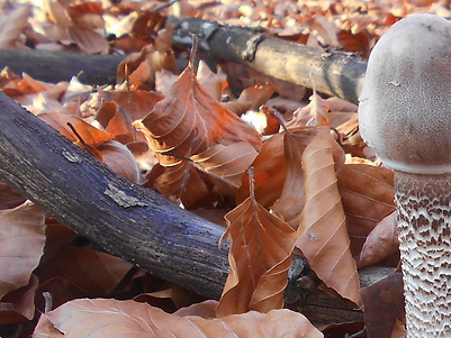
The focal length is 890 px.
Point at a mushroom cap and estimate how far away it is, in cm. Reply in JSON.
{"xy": [427, 99], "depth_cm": 27.6}
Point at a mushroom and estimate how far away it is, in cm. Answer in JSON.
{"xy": [433, 176], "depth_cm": 29.9}
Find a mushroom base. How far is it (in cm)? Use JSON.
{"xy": [441, 267], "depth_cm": 31.5}
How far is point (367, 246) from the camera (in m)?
0.358
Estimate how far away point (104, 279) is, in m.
0.368
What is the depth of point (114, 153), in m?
0.418
